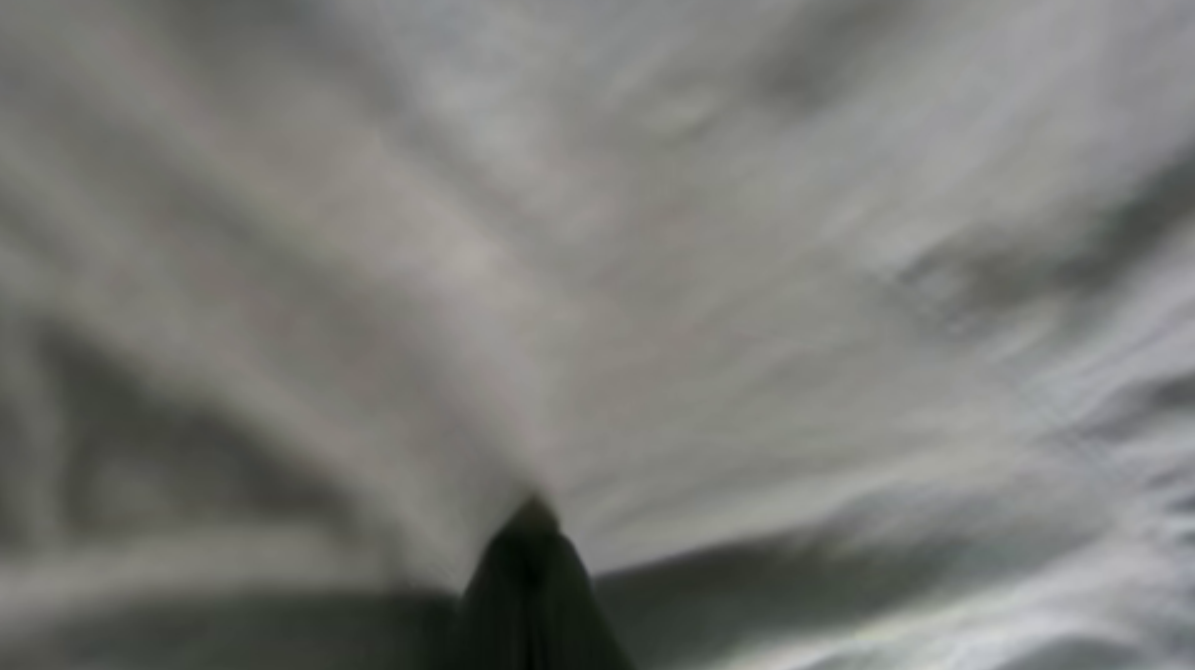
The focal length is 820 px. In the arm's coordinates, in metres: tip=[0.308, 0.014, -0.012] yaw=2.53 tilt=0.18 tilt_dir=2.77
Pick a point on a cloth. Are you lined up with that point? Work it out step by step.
Cloth: pixel (483, 166)
Going straight down, the gripper lands at: (527, 572)
Offset right in the image ≈ -0.005 m
Offset up in the image ≈ 0.050 m
Image right, in the arm's axes = (cos(yaw), sin(yaw)) = (cos(2.53), sin(2.53)) = (-0.819, 0.574)
Image up, in the arm's axes = (-sin(yaw), cos(yaw)) = (-0.574, -0.819)
Move = offset right × image right + offset up × image up = -0.005 × (-0.819, 0.574) + 0.050 × (-0.574, -0.819) = (-0.025, -0.044) m
Target = tip + move = (0.308, 0.014) + (-0.025, -0.044) = (0.283, -0.030) m
Distance to move = √((-0.025)² + (-0.044)²) = 0.051 m
Lined up (within 0.02 m)? 0.051 ≥ 0.02, so no
